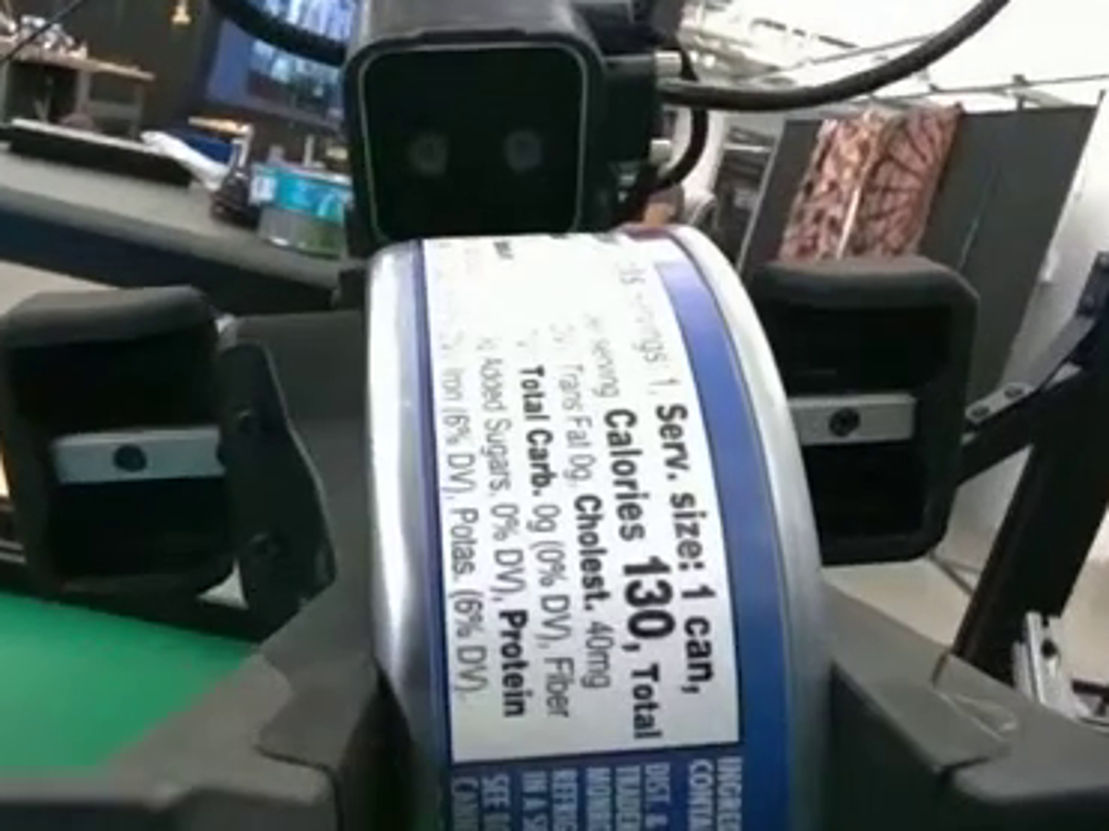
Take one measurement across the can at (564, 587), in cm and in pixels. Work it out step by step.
True span ≈ 3.5 cm
Endpoints: (376, 597), (821, 574)
Span in pixels = √((821 - 376)² + (597 - 574)²) = 446 px
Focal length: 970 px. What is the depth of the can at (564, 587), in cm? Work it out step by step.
Depth = focal length × true span / span in pixels = 970 × 3.5 / 446 = 7.6 cm
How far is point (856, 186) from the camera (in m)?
4.014
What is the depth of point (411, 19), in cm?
17.8
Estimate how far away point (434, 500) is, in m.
0.078
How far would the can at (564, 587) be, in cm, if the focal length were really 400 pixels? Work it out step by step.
Depth = focal length × true span / span in pixels = 400 × 3.5 / 446 = 3.1 cm
